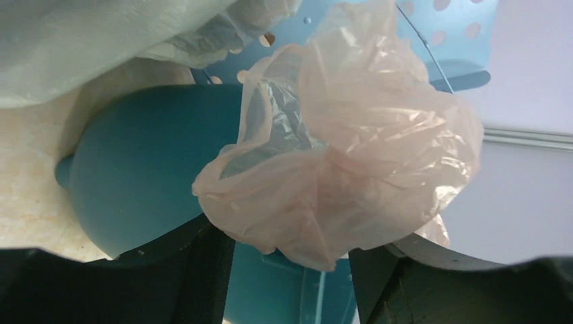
**Question:** Could you check whether the teal trash bin @ (152, 140) is right or left of the gripper in this image?
**Answer:** left

**Question:** Taking the crinkled bag @ (351, 160) as the fixed target, in which direction, right or left, must the teal trash bin @ (152, 140) travel within the frame?
**Answer:** right

**Question:** Is the teal trash bin @ (152, 140) at a smaller or larger distance from the camera than the crinkled bag @ (351, 160)? Say closer or farther.
**Answer:** farther

